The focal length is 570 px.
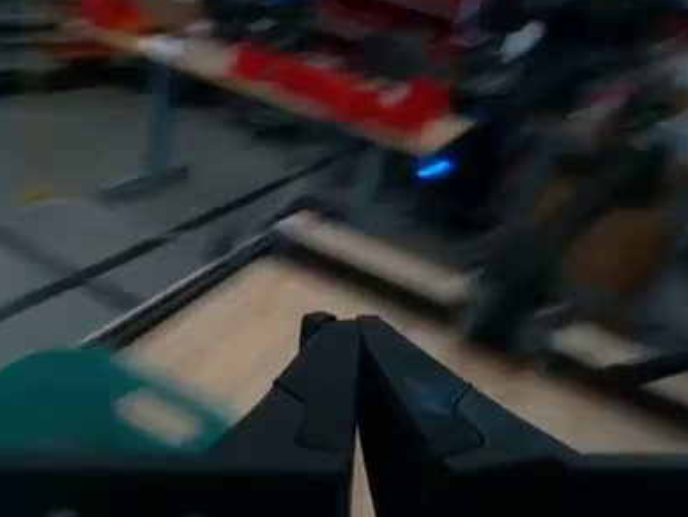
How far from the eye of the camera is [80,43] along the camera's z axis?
428.4 cm

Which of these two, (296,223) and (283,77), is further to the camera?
(283,77)

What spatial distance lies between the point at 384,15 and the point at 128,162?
203.2 cm

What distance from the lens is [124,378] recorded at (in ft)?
1.319

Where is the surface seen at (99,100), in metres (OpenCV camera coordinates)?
(-1.871, -1.211, 4.248)

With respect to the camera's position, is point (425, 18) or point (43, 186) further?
point (425, 18)

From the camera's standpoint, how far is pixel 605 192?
809 mm

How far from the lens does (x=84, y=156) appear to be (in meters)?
3.196

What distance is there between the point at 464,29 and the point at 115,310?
296.6 cm

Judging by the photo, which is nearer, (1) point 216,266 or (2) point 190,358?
(2) point 190,358

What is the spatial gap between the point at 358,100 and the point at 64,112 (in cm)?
251.0

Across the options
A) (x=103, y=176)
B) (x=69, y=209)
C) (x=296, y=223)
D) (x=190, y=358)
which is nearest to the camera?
(x=190, y=358)

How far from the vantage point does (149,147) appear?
125.67 inches

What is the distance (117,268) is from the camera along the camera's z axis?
89.48 inches

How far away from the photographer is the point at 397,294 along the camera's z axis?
86.4 centimetres

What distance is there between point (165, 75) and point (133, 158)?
2.029 ft

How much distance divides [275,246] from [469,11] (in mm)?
3426

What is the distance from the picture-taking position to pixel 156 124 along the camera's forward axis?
10.335 feet

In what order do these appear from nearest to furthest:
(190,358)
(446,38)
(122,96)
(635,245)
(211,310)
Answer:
(190,358) → (211,310) → (635,245) → (446,38) → (122,96)

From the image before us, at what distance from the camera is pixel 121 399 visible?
398mm

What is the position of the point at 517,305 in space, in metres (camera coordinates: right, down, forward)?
(0.231, 0.063, 0.783)

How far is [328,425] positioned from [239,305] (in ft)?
2.265

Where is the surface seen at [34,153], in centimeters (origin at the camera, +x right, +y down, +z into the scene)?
(-171.3, -58.1, 304.9)
